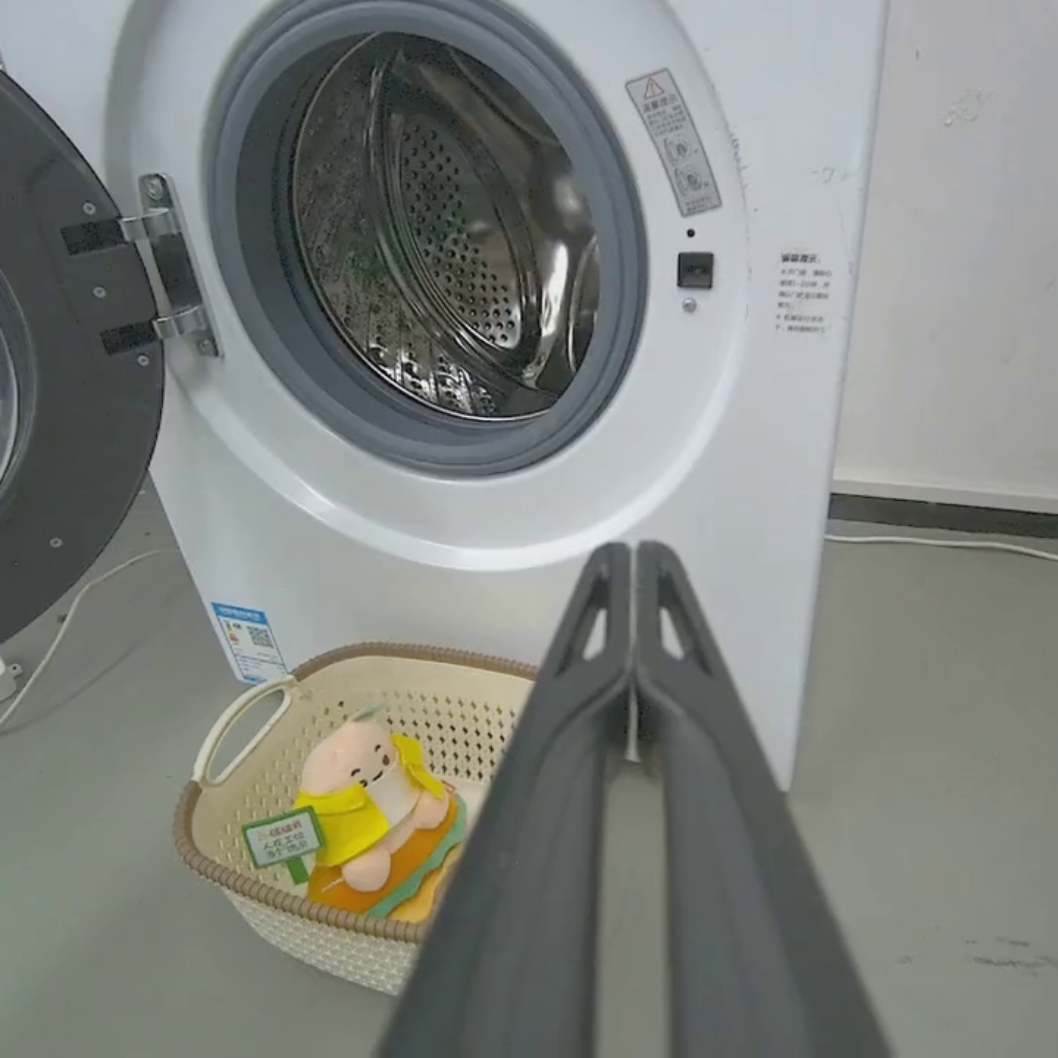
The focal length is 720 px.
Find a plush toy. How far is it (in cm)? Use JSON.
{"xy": [381, 803], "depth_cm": 54.7}
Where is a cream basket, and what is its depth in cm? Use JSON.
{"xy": [447, 695], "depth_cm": 65.4}
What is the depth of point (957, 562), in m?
0.994
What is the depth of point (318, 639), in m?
0.717
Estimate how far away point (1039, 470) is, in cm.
96.8
